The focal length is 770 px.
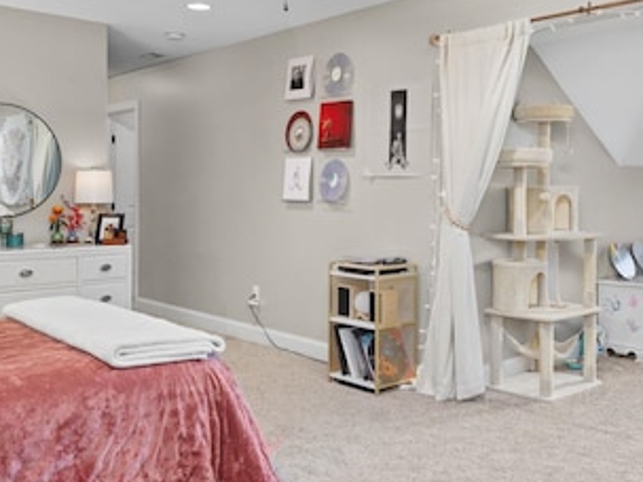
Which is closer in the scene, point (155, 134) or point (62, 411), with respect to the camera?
point (62, 411)

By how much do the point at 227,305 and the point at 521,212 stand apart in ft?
9.03

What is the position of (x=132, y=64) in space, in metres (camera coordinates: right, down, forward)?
(-1.69, -1.60, 7.04)

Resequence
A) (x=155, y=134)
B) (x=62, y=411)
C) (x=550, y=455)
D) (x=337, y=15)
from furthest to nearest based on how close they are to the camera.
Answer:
1. (x=155, y=134)
2. (x=337, y=15)
3. (x=550, y=455)
4. (x=62, y=411)

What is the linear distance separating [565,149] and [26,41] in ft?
12.0

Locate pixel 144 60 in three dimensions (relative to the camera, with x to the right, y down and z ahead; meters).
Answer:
(-1.54, -1.60, 6.87)

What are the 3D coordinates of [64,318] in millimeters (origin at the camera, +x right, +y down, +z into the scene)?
(-994, 296, 3134)

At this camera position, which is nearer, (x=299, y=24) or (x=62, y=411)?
(x=62, y=411)

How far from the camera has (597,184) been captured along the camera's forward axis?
5258mm

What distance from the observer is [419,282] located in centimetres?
465

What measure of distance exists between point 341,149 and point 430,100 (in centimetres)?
83

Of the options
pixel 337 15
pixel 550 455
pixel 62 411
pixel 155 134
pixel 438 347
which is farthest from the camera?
pixel 155 134

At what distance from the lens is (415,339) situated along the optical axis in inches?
183

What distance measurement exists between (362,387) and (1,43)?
3.21 m

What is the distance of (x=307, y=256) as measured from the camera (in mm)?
5434

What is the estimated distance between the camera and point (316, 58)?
5.32 m

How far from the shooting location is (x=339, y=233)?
519 cm

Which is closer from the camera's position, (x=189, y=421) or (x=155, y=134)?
(x=189, y=421)

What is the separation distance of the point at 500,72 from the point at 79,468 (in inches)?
110

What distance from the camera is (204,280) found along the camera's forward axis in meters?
6.50

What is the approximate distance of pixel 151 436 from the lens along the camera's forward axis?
8.51 feet

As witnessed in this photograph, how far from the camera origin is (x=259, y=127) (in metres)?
5.83

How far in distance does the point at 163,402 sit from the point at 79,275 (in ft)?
8.72
